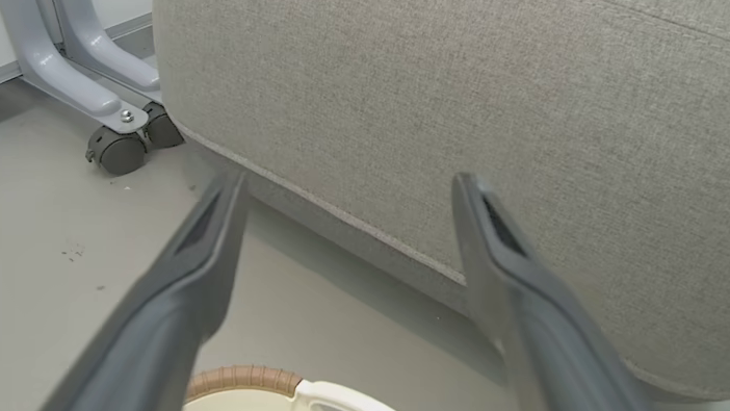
When you look at this picture and think about how far things are from the camera, which would you say is nearer, the surface at (60, 169) or the surface at (649, 233)? Answer: surface at (649, 233)
Determine the distance from the surface at (679, 382) to the surface at (60, 169). (Unit: inches) A rough figure will do. Digits only. Answer: 24
Give me the depth of the surface at (426, 235). (Unit: inches) A rough figure will do. Digits only. Answer: 15
How much is the distance from the surface at (426, 235) to the surface at (324, 134)? (Unit: inches) A rough figure will do. Digits only. Answer: 4
Let me check the distance from the surface at (470, 128) to the surface at (172, 88). (Unit: inches) A rough figure will do. Digits only. Answer: 11
From where the camera is, is the surface at (324, 134) the more distant one compared to the surface at (470, 128)? Answer: yes
how far away is the surface at (172, 88) from the camera in this shot
(Unit: inches) A rough figure will do. Digits only. Answer: 18
